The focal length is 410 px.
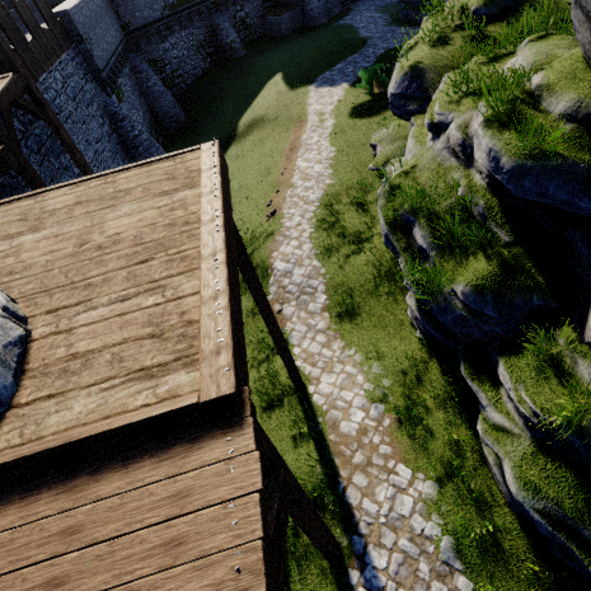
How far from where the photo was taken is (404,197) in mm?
8933

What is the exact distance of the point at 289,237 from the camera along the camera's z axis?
14.1m

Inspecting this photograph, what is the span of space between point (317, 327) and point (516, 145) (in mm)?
7071

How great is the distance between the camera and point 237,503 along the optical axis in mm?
3139

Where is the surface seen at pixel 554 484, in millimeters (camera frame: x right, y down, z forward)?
(3858, 2787, 5870)

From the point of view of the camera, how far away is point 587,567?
18.3ft

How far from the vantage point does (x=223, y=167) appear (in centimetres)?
683

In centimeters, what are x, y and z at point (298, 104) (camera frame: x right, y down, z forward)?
(23, -1107, 2289)

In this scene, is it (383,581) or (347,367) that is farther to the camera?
(347,367)

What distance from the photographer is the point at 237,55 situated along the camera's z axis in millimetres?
31364

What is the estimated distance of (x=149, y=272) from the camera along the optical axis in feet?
16.6

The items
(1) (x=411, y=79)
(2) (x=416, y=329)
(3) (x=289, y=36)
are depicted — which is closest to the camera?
(2) (x=416, y=329)

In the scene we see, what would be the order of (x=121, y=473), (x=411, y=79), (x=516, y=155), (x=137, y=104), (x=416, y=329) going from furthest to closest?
(x=137, y=104)
(x=411, y=79)
(x=416, y=329)
(x=516, y=155)
(x=121, y=473)

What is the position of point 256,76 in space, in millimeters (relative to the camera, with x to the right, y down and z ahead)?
(-2652, -15416, 27965)

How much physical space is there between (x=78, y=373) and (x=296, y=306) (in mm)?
8425

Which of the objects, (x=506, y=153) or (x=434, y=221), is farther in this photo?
(x=434, y=221)

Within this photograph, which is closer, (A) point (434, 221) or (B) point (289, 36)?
(A) point (434, 221)

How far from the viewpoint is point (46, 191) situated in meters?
7.29

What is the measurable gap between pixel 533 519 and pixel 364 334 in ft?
18.5

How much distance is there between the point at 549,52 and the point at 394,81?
16.3 ft

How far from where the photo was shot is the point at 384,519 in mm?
7772

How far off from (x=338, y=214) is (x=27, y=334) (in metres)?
11.0

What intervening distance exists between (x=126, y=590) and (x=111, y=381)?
1682 mm
